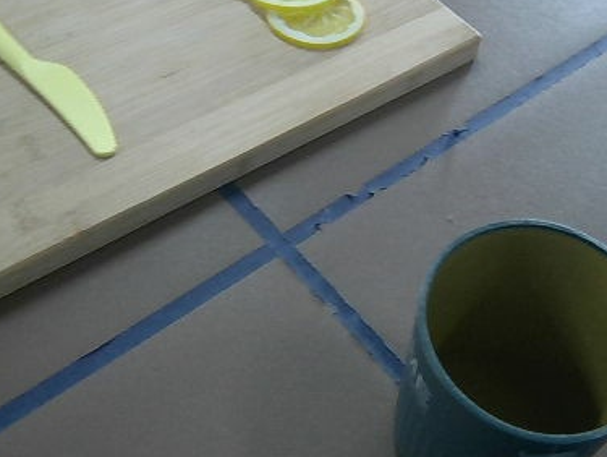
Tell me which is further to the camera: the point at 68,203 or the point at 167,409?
the point at 68,203

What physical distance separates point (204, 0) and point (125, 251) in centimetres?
18.0

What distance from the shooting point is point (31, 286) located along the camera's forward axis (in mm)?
359

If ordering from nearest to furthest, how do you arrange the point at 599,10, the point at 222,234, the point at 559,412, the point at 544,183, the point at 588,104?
the point at 559,412
the point at 222,234
the point at 544,183
the point at 588,104
the point at 599,10

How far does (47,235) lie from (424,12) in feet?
0.860

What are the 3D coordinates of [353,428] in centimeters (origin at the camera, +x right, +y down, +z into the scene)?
(2.1, 8.4, 31.7)

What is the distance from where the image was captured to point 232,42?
444mm

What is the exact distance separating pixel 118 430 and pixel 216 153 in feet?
0.476

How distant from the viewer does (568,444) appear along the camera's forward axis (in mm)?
215

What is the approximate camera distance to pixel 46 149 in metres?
0.390

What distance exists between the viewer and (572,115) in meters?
0.437

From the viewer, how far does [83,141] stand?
39.2cm

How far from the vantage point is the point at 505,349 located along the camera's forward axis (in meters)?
0.319

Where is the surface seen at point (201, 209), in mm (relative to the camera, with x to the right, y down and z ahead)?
(-51, -9, 388)

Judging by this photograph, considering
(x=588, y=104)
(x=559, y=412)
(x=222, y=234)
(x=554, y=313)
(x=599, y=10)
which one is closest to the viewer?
(x=554, y=313)

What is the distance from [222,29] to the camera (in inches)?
17.76

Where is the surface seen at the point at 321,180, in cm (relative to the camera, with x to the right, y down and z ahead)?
(1.0, -2.5, 40.2)

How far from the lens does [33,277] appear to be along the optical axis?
358mm

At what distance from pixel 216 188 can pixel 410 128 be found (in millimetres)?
117

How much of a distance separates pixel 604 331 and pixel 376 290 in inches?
4.64

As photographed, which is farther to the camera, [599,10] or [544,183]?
[599,10]

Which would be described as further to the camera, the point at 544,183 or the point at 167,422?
the point at 544,183

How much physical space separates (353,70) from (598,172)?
0.492 ft
